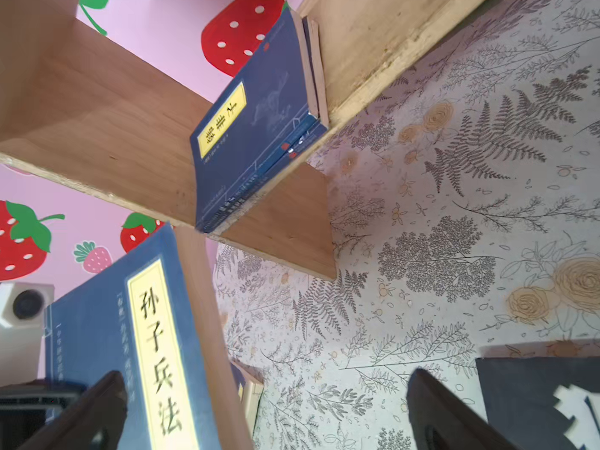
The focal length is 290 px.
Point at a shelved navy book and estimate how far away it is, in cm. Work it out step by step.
Position in the image: (265, 120)
Endpoints: (196, 218), (319, 49)
Size in pixels = sqrt((319 - 196)^2 + (218 - 49)^2) = 209 px
Real size ≈ 19.5 cm
Distance from the camera = focal length * real size / size in pixels = 290 * 19.5 / 209 = 27.1 cm
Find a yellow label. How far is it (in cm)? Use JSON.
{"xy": [174, 440], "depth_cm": 13.3}
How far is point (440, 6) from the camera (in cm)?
15.3
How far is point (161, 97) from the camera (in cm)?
37.4
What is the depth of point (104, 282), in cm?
18.2
